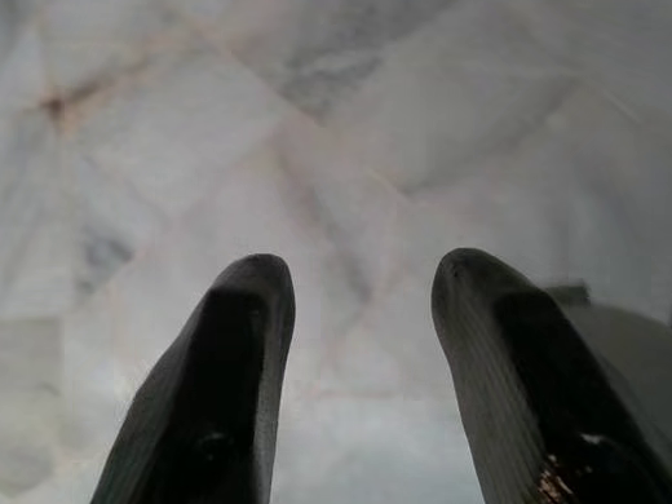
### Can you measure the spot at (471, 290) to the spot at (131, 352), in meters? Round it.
0.74 meters

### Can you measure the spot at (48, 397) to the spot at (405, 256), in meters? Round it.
0.58 meters

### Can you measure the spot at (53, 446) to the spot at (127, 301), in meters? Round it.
0.26 meters

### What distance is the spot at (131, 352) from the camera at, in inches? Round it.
29 inches

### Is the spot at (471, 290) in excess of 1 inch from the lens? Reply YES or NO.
YES

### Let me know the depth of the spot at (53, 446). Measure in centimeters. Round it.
78 centimeters

